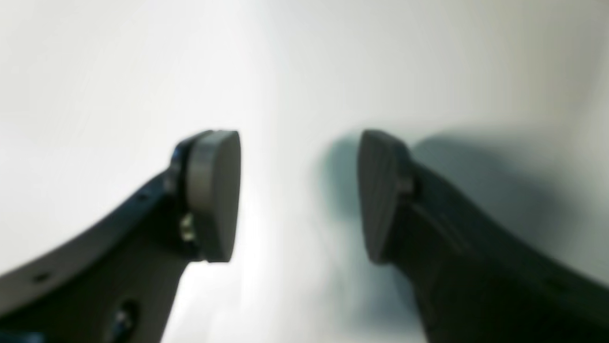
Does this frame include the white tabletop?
yes
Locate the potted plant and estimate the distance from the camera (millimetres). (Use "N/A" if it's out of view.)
N/A
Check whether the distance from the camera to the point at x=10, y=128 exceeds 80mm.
yes
